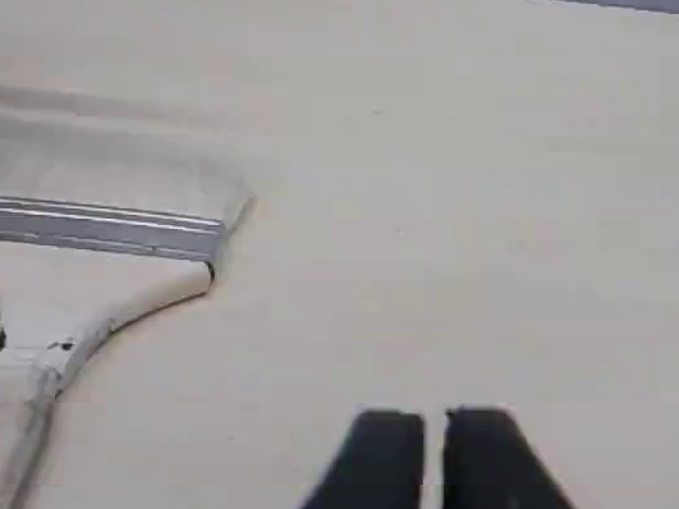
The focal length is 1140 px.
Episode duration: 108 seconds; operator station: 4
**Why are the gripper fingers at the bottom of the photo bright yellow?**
The gripper fingers are not bright yellow; they are dark, almost black.

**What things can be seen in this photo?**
A wide paintbrush on a pale surface, with two dark gripper fingers at the bottom edge.

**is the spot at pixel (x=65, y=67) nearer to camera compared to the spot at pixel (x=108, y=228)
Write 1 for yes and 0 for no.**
0

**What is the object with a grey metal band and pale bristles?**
A paintbrush

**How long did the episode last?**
The episode lasted 108 seconds.

